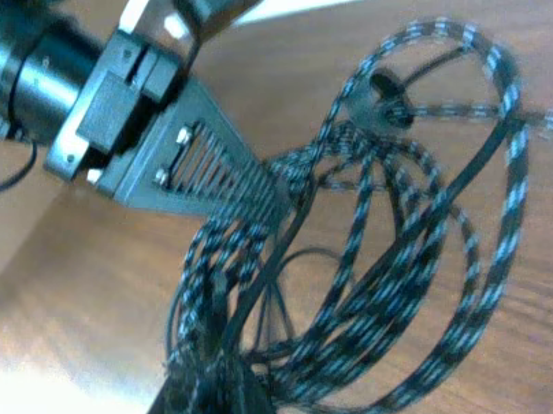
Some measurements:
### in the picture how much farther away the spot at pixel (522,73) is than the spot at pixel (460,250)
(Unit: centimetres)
7.4

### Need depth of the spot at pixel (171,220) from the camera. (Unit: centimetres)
60.6

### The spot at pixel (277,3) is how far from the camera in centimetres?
77.4

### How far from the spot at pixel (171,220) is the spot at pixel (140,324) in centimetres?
15.2

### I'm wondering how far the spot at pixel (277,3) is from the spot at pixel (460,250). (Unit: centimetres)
56.9

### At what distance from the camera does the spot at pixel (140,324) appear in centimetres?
52.0

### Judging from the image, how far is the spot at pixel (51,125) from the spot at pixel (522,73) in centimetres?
43.9

